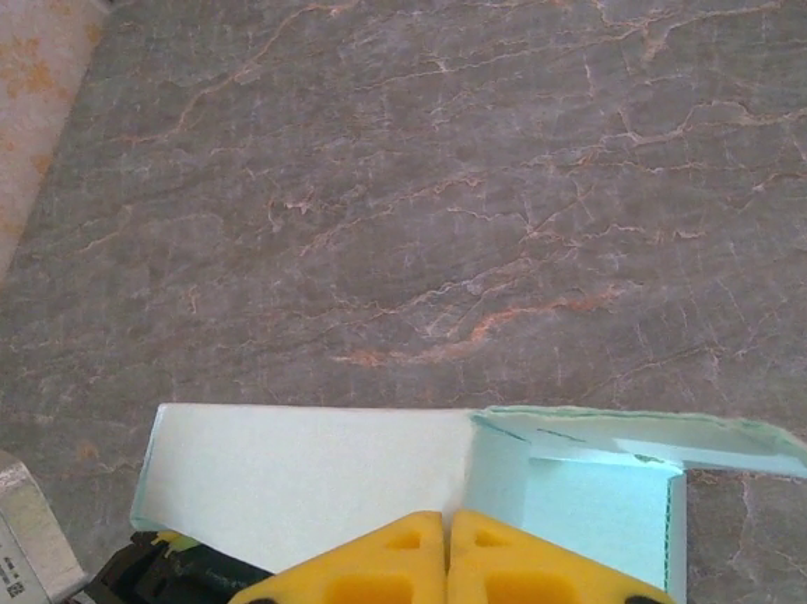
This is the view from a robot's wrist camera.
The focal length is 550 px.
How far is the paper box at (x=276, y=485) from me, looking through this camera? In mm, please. I'd say 133 mm.
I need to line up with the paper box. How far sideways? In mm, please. About 42 mm to the left, I think.
